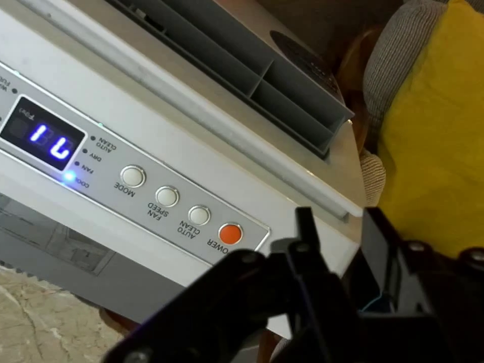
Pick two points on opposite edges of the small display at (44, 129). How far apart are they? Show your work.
Actual size ≈ 2.9 cm
Opposite edges: (31, 154), (53, 115)
Size in the image = √((53 - 31)² + (154 - 115)²) = 45 px
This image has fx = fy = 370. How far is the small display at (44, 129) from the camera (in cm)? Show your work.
Distance from the camera = focal length × actual size / size in the image = 370 × 2.9 / 45 = 23.8 cm
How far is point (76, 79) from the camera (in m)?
0.219
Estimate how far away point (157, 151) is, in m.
0.240
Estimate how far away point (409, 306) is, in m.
0.116
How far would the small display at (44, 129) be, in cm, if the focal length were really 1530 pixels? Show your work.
Distance from the camera = focal length × actual size / size in the image = 1530 × 2.9 / 45 = 98.6 cm
